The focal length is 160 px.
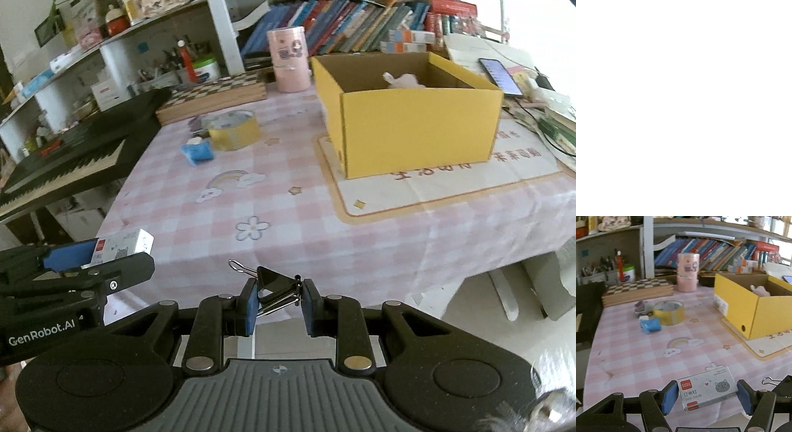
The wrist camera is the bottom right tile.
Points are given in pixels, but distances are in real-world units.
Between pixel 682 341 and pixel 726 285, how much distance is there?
209 mm

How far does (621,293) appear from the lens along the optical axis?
1.918 ft

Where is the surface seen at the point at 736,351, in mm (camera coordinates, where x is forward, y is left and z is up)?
(349, -118, -62)

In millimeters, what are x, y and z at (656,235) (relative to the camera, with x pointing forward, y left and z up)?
(863, 178, 531)

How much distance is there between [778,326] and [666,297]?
41.9cm

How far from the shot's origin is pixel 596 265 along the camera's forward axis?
0.802 metres

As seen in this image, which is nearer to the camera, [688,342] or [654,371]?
[654,371]

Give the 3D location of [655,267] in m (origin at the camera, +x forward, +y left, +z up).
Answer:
(0.778, 0.147, 0.285)

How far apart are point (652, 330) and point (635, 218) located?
0.578 m

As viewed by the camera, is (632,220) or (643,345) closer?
(643,345)

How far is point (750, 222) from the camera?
738 mm

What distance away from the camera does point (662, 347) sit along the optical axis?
370mm

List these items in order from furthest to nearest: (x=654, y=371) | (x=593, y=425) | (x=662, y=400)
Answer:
(x=654, y=371) → (x=662, y=400) → (x=593, y=425)

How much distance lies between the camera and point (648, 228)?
615mm

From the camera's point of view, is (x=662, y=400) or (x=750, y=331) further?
(x=750, y=331)

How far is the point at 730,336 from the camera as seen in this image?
40.1cm

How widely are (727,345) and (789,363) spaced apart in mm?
166

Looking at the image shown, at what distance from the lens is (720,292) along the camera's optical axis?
48.8cm

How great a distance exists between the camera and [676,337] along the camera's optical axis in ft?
1.316

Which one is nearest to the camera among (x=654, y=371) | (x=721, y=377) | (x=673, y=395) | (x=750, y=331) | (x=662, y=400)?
(x=662, y=400)

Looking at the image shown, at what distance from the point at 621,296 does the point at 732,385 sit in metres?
0.563

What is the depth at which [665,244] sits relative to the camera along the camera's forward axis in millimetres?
718

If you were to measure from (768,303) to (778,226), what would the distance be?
78.6cm
